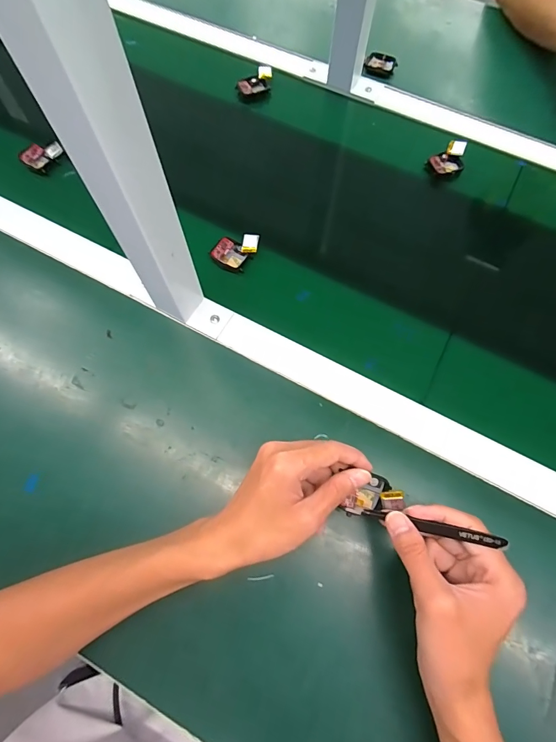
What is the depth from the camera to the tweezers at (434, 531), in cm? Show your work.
Opposite edges: (361, 513), (508, 544)
Physical size across the view ≈ 11.9 cm
Size in the image = √((508 − 361)² + (544 − 513)²) = 150 px
Focal length ≈ 370 px
Distance from the camera = focal length × physical size ÷ size in the image = 370 × 11.9 ÷ 150 = 29.4 cm
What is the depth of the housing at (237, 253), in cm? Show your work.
Opposite edges: (209, 253), (256, 253)
Physical size across the view ≈ 5.6 cm
Size in the image = 256 − 209 = 47 px
Distance from the camera = focal length × physical size ÷ size in the image = 370 × 5.6 ÷ 47 = 44.1 cm
